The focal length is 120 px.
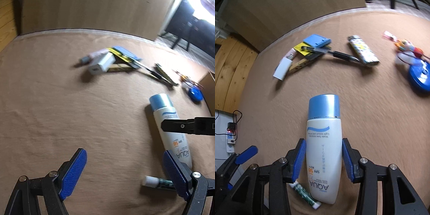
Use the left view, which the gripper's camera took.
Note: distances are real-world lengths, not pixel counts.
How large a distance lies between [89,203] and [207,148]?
25.9cm

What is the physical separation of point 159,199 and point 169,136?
0.337 feet

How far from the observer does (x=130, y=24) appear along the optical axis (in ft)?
1.136

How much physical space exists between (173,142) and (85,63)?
23.0 cm

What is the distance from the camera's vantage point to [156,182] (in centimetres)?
12.4

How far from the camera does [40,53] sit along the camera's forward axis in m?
0.255

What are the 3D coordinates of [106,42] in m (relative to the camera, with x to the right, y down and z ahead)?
(-0.008, -0.189, 0.309)

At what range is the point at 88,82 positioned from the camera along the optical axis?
21.8 cm

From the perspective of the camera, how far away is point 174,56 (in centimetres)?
35.0

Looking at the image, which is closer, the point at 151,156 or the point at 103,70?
the point at 151,156

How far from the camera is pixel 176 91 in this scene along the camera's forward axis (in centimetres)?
24.8

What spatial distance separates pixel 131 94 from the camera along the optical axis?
0.719 feet

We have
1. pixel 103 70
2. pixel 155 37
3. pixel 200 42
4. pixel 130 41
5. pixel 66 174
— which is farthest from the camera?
pixel 200 42

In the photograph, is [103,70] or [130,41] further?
[130,41]

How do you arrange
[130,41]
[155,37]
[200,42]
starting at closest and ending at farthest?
[130,41] < [155,37] < [200,42]

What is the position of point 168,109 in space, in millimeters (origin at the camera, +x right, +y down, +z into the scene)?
(99, 2, 174)

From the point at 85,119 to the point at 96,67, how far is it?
0.097m

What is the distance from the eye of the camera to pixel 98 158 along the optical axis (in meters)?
0.152

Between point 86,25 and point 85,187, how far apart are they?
46.2cm

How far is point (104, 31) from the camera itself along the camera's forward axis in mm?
365

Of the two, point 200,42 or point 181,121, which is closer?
point 181,121

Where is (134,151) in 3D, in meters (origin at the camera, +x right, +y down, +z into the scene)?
(0.039, 0.065, 0.163)

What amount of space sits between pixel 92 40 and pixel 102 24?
110mm
